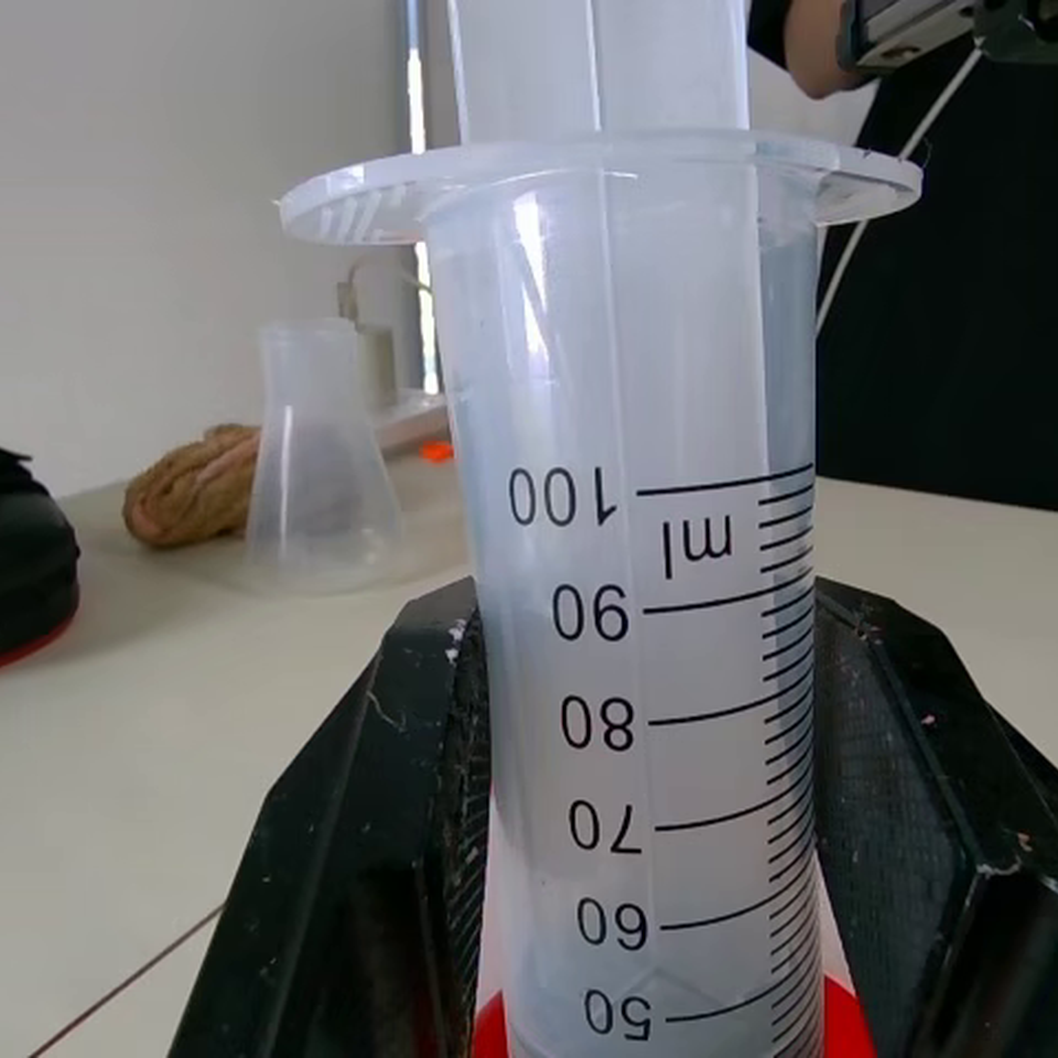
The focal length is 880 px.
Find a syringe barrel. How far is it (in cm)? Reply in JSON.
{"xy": [627, 298], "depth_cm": 7.1}
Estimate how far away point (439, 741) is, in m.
0.067
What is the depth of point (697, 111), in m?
0.077
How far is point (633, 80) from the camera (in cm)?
7.6
